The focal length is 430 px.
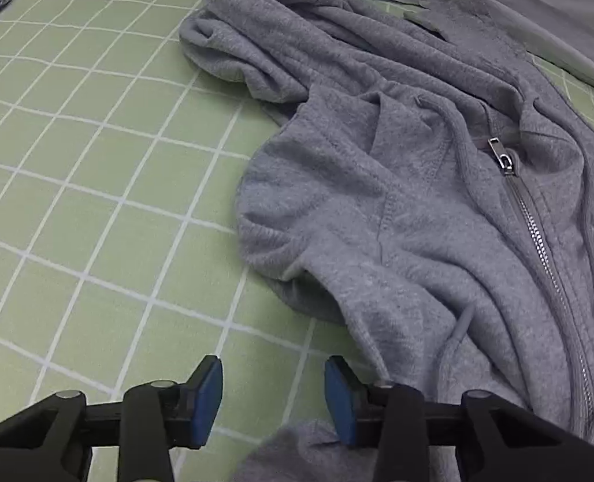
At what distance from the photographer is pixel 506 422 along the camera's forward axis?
82 mm

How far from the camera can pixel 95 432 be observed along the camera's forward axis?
0.082 meters

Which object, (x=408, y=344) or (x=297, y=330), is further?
(x=297, y=330)

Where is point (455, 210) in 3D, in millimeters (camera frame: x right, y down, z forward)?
(76, -15, 196)

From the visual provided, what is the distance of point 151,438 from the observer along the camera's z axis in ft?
0.239

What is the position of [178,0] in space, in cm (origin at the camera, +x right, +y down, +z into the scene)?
(-9.4, -19.9, 30.5)

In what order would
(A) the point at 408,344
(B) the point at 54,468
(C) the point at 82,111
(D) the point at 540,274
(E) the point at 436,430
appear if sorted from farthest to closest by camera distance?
(C) the point at 82,111
(D) the point at 540,274
(A) the point at 408,344
(E) the point at 436,430
(B) the point at 54,468

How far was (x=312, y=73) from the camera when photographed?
0.240 metres

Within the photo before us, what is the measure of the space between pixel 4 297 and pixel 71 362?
53 millimetres

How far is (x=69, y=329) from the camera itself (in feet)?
0.581

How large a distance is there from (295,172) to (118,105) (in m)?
0.126

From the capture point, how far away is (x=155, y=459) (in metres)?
0.066

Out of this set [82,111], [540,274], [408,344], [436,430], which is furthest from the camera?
[82,111]

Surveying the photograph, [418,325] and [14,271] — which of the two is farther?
[14,271]

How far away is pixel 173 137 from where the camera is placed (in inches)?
9.30

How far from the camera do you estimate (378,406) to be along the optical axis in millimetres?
96

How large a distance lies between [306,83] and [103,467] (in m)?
0.226

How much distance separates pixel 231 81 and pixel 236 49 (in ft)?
0.079

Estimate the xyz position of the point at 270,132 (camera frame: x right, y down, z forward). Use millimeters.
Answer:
(-15, -64, 247)

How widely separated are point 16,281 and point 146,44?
7.47 inches

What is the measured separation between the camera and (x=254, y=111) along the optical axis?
0.830ft

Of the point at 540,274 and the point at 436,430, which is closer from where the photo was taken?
the point at 436,430

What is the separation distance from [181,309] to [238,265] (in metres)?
0.034
